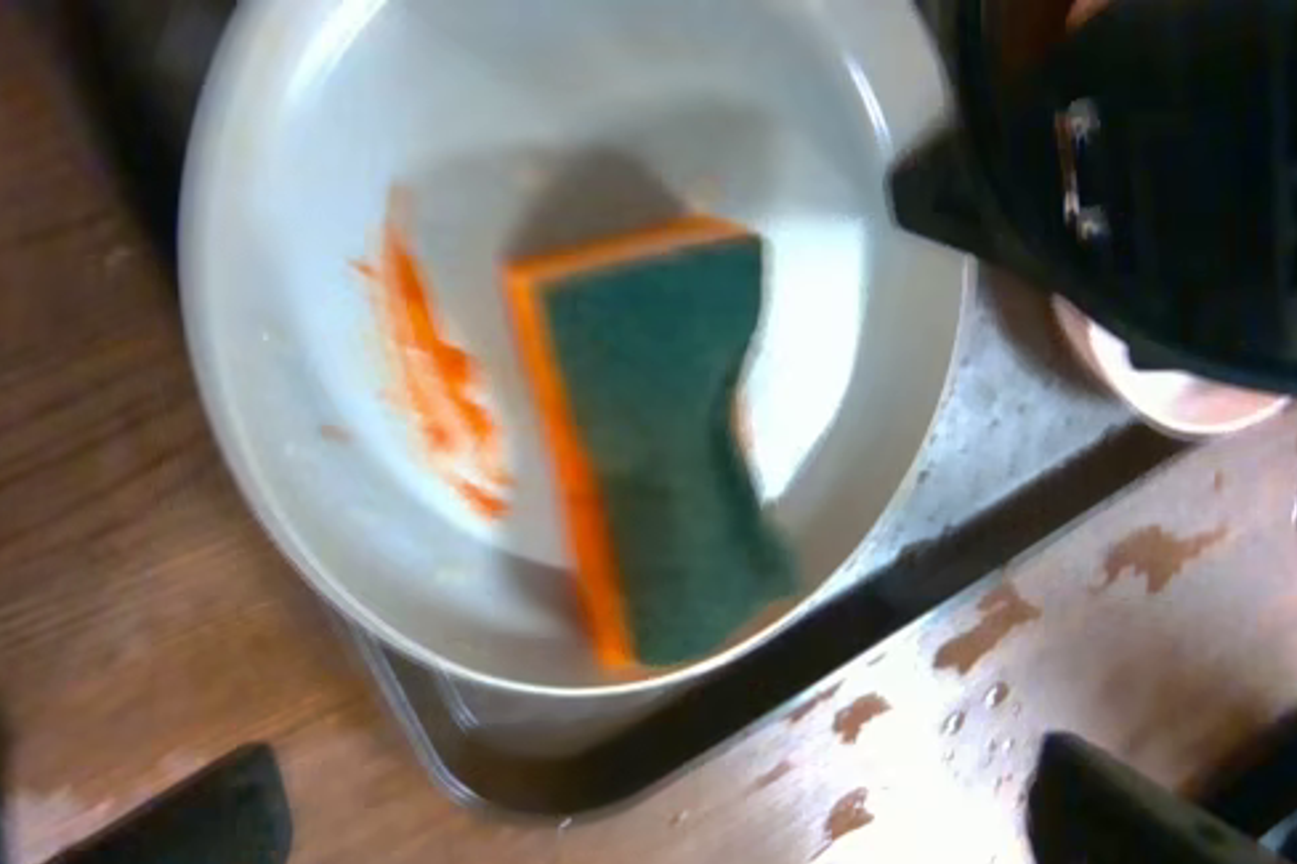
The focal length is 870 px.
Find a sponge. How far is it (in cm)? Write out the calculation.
Pixel: (636, 307)
Opposite edges: (627, 238), (724, 639)
Size in the image = sqrt((724 - 627)^2 + (639 - 238)^2) = 413 px
Actual size: about 9.8 cm
Distance = focal length * actual size / size in the image = 870 * 9.8 / 413 = 20.6 cm
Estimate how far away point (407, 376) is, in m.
0.191
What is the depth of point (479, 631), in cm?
20.8
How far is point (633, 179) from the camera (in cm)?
20.3
